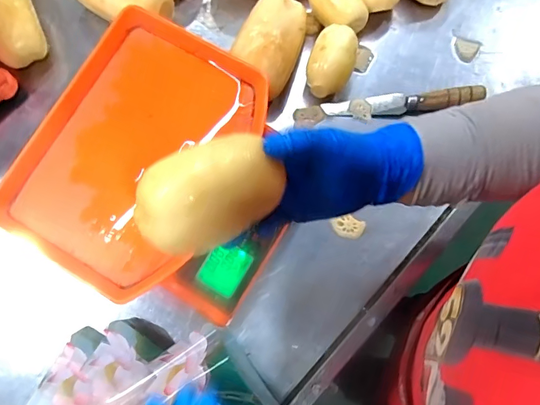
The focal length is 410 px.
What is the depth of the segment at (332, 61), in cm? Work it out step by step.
Edge pixels: (344, 25), (319, 99)
Physical size: about 10.3 cm
Size in pixels = sqrt((344 - 319)^2 + (99 - 25)^2) = 78 px
Depth = focal length * physical size / size in pixels = 410 * 10.3 / 78 = 54.1 cm
